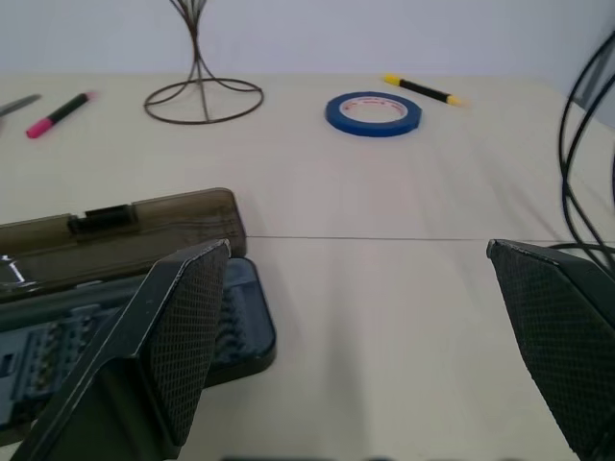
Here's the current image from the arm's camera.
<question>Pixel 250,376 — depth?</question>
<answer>199 millimeters, roughly.</answer>
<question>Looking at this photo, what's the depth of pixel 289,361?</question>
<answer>I'd say 205 millimeters.</answer>
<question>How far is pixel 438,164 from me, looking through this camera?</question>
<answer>Pixel 438,164 sits about 371 millimeters away.</answer>
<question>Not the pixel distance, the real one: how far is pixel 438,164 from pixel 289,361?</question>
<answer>approx 255 millimeters</answer>
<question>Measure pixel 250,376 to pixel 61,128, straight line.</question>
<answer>About 420 millimeters, straight-line.</answer>
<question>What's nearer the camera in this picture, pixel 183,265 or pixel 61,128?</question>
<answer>That's pixel 183,265.</answer>
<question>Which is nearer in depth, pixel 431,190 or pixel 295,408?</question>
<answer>Pixel 295,408.</answer>
